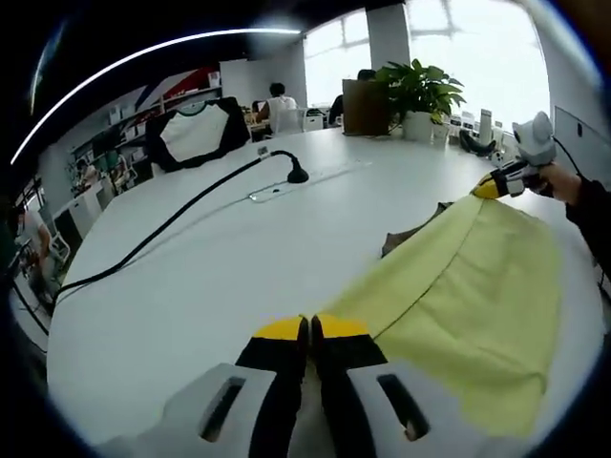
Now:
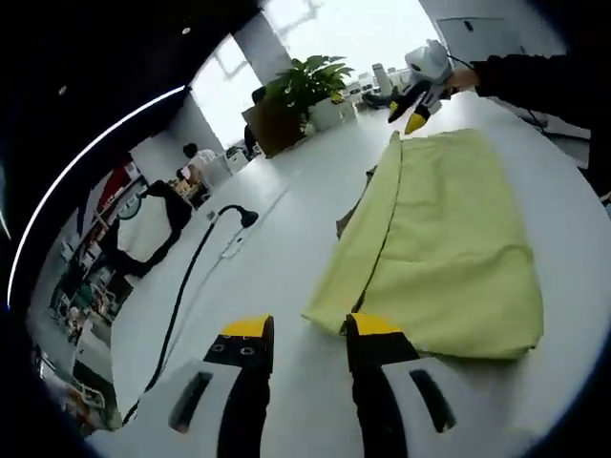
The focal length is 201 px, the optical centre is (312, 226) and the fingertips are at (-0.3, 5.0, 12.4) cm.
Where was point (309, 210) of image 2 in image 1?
[362, 204]
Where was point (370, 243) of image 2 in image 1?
[415, 282]
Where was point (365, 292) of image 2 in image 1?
[384, 332]
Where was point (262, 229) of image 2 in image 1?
[304, 193]
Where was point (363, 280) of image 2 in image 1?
[389, 318]
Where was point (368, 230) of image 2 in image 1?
[419, 265]
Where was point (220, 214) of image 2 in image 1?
[272, 154]
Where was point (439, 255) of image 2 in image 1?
[472, 338]
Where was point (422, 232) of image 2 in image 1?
[470, 302]
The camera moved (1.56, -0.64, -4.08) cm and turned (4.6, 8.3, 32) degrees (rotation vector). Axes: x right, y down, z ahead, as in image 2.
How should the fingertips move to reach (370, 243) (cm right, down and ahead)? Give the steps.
Match in image 1: (415, 282)
Lens distortion: too large to triangulate
Depth ≈ 18.4 cm
Right of the camera ≈ 5.5 cm
Down from the camera ≈ 1.6 cm
Offset = (right, down, depth) - fingertips = (5.5, 1.6, 18.4) - (-0.3, 5.0, 12.4) = (5.8, -3.4, 6.0) cm
Between the fingers? no
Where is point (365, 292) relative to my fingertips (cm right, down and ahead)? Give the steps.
Match in image 1: (384, 332)
Lens distortion: too large to triangulate
Depth ≈ 14.9 cm
Right of the camera ≈ 4.1 cm
Down from the camera ≈ 5.2 cm
Offset = (right, down, depth) - fingertips = (4.1, 5.2, 14.9) - (-0.3, 5.0, 12.4) = (4.4, 0.2, 2.5) cm
Between the fingers? no
